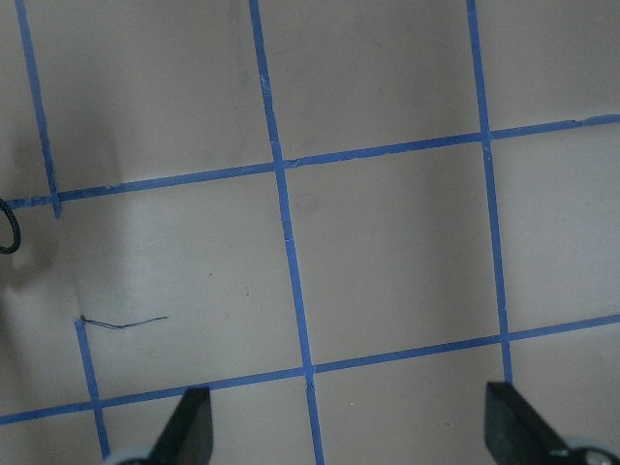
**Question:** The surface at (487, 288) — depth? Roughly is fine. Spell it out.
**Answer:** Five hundred thirty-five millimetres

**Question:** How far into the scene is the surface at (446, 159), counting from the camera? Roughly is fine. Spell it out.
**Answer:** Five hundred fifteen millimetres

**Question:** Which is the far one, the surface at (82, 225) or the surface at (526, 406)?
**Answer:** The surface at (82, 225)

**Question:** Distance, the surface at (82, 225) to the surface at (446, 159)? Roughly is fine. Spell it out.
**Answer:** Four hundred thirteen millimetres

